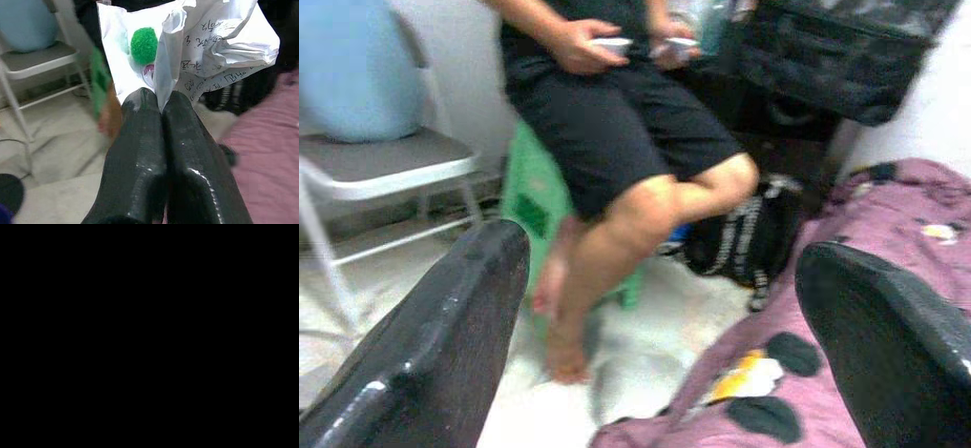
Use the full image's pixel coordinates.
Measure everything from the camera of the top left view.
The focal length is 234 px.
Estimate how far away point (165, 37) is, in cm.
8.1
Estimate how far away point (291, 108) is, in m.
0.659
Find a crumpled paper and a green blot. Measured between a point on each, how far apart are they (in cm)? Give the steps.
Crumpled paper: at (207, 40), depth ≈ 10.5 cm
Green blot: at (144, 45), depth ≈ 11.6 cm
Difference across the image ≈ 2.8 cm
Depth difference = 11.6 − 10.5 = 1.1 cm
Straight-line distance = √(difference across the image² + depth difference²) = √(2.8² + 1.1²) = 3.0 cm
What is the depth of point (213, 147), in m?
0.064
